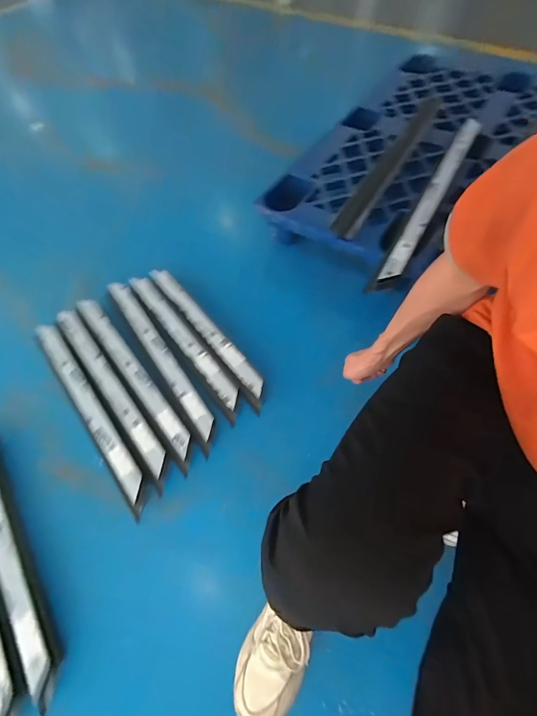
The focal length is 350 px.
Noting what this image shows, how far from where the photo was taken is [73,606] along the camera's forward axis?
2.317ft

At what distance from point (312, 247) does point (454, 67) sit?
112.2 centimetres

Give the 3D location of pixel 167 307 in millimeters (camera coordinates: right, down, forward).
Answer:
(-284, -143, 973)

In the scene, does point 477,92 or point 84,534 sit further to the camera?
point 477,92

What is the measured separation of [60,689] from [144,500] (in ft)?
1.136

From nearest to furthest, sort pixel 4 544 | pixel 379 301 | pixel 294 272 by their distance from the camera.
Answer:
pixel 4 544 < pixel 379 301 < pixel 294 272

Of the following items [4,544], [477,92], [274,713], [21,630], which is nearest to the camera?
[274,713]

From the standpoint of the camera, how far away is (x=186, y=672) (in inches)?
28.88

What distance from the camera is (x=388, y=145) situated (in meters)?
1.151

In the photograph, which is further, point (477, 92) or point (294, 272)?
point (477, 92)

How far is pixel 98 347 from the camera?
927mm

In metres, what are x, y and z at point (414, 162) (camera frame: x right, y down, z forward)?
(0.452, -0.608, 1.074)

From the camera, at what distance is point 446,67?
1.405m

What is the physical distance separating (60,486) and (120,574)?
0.238 meters

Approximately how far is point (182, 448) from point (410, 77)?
1661 mm

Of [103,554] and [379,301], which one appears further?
[379,301]

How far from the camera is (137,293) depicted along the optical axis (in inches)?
40.10

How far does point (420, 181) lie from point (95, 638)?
1412 mm

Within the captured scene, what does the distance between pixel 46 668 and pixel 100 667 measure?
12.7cm

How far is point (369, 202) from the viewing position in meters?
1.021

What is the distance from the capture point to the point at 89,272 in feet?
5.960

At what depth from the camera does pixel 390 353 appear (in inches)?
24.26

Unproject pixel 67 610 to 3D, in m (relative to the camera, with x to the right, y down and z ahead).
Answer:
(-0.407, 0.513, 0.702)
